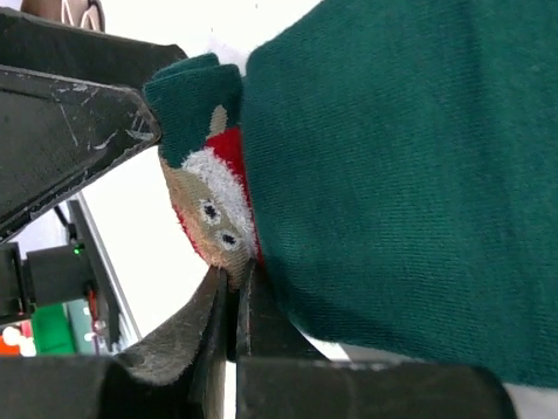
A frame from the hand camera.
> Let me know the depth of the point at [406, 336]. Report lengths in cm. Leave out the unit.
10.2
> Let me know the depth of the point at [482, 311]. Report lengths in cm. Leave out the unit.
8.8
> Let me know the depth of the point at [377, 77]. Report lengths in cm. Leave out the unit.
10.1
> Let me know the depth of the point at [76, 255]. Report lengths in cm. Leave out the unit.
48.4
> Let me know the depth of the point at [125, 134]. Report lengths in cm. Leave out the unit.
10.6
> Let me know the depth of the point at [151, 310]. Report lengths in cm. Leave out the unit.
32.3
> The point at [377, 77] and the point at [406, 336]: distance? Report lengths in cm. Leave out the unit.
5.7
